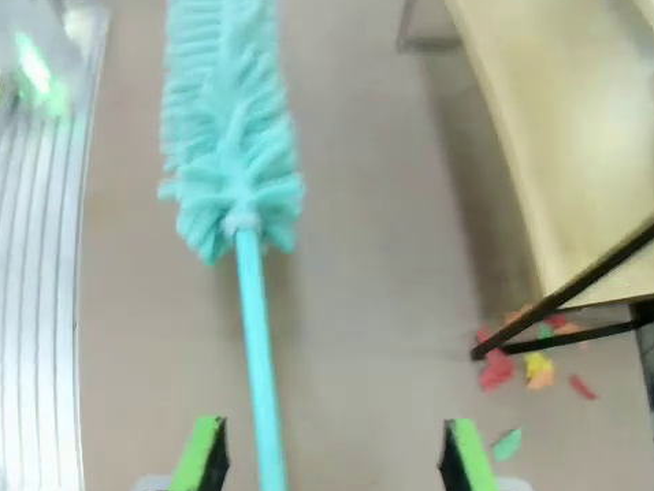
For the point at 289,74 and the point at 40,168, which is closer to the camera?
the point at 289,74

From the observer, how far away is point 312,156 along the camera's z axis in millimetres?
543

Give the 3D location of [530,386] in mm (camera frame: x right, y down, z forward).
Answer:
(206, 138, 452)

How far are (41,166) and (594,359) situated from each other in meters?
0.816

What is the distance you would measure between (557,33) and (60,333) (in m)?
0.695

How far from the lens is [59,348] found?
0.586 m

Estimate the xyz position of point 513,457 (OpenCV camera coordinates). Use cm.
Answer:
(18.5, 20.3, 42.5)

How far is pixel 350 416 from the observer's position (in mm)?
439

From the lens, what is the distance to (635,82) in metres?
0.403

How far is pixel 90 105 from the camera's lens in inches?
29.08

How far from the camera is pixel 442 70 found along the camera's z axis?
597 mm

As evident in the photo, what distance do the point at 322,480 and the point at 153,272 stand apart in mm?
268

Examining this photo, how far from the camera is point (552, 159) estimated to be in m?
0.361

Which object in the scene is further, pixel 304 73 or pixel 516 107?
pixel 304 73

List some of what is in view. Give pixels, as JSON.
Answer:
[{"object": "thin handle", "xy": [259, 360]}]

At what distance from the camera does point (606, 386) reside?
0.454 m

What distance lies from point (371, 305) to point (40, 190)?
21.54 inches

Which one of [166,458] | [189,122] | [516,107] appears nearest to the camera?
[189,122]
